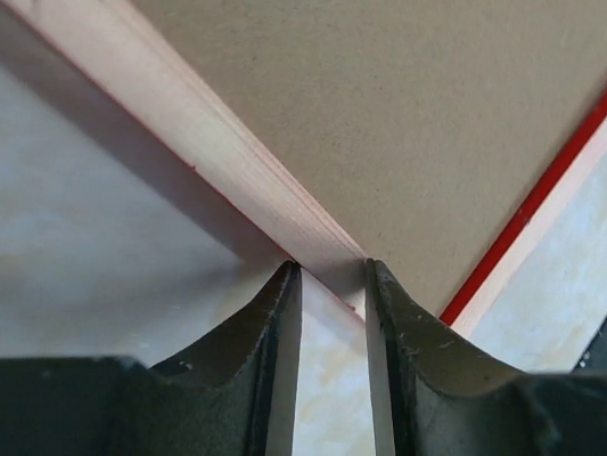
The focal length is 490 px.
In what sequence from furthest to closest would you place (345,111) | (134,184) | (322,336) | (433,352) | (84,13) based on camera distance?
(322,336) > (345,111) > (134,184) > (84,13) > (433,352)

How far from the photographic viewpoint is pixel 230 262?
14.8cm

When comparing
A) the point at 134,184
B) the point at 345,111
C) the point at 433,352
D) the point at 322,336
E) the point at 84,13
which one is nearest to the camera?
the point at 433,352

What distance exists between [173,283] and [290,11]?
81 mm

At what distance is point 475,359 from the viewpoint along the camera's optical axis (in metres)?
0.08

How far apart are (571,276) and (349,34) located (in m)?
0.20

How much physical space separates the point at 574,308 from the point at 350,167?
0.645 ft

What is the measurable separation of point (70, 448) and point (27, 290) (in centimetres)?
10.4

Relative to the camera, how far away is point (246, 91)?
0.434 ft

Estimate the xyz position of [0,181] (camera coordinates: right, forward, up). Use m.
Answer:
(-0.066, 0.111, 0.010)

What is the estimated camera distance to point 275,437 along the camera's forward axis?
0.09m

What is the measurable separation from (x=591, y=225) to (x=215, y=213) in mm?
215

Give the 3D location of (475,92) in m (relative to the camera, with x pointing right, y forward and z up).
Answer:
(0.064, 0.176, 0.050)

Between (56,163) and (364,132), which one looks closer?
(56,163)

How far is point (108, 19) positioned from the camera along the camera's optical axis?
109mm

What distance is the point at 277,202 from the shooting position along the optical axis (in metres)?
0.15

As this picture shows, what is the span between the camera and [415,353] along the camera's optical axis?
0.08 meters

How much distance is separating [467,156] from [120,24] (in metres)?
0.13

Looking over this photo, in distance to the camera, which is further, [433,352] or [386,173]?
[386,173]

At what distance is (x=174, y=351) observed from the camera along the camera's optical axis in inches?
5.85

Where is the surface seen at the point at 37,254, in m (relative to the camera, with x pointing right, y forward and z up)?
(-0.063, 0.120, -0.006)

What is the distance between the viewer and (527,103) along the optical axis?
194 mm

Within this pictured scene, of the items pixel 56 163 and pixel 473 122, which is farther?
pixel 473 122
